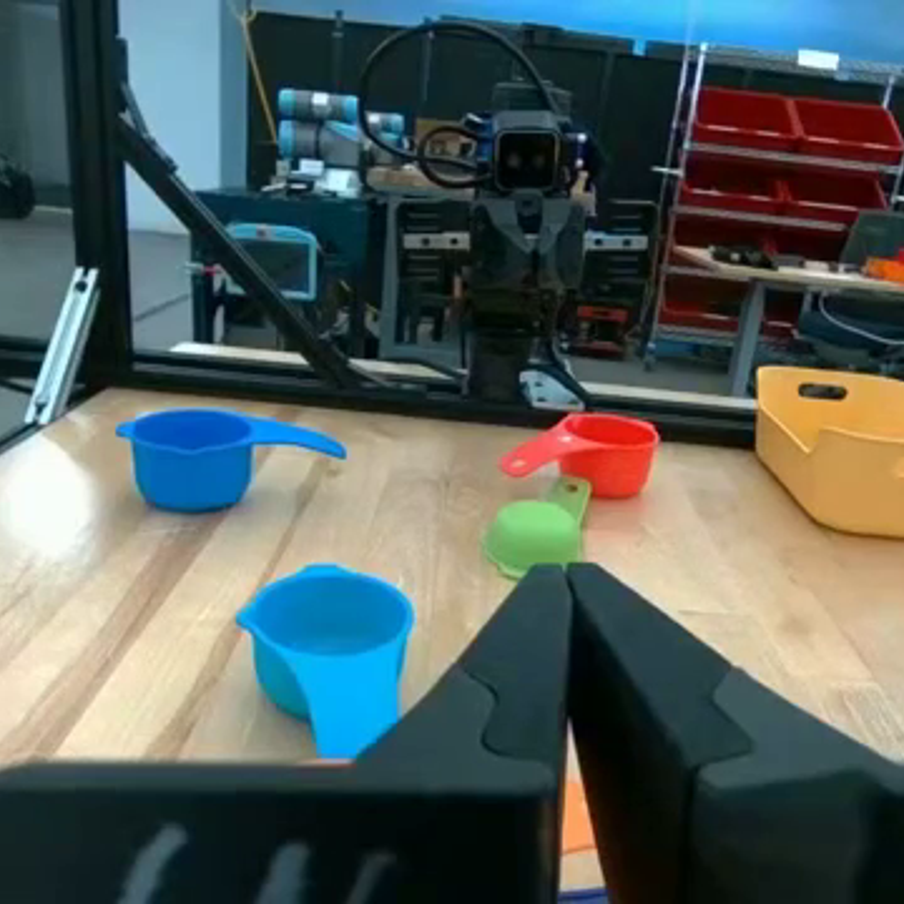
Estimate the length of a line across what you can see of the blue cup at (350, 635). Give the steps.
True size ≈ 7.5 cm
Opposite edges: (275, 704), (401, 590)
Apparent size = √((401 - 275)² + (704 - 590)²) = 170 px
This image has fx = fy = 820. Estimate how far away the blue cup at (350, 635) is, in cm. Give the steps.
Depth = focal length × true size / apparent size = 820 × 7.5 / 170 = 36.2 cm
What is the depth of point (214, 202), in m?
2.691
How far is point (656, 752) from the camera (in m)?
0.066
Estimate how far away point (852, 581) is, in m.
0.523
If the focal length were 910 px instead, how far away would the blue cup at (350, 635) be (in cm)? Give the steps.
Depth = focal length × true size / apparent size = 910 × 7.5 / 170 = 40.1 cm
